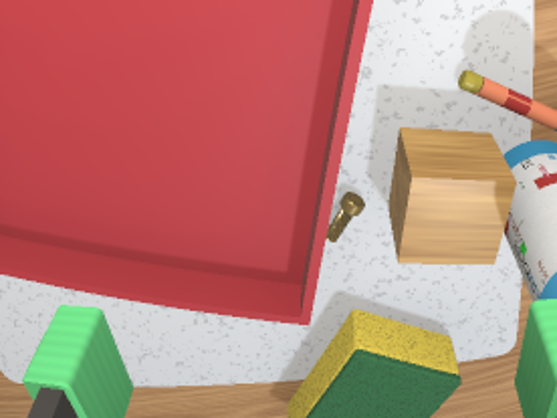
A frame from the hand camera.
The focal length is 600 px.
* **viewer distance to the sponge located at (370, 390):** 344 mm
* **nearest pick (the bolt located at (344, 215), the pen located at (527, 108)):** the pen
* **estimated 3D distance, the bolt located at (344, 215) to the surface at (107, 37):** 148 mm
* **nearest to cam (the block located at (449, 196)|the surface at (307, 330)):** the block located at (449, 196)
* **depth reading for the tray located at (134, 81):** 282 mm
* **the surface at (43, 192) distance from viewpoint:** 323 mm
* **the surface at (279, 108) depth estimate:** 284 mm
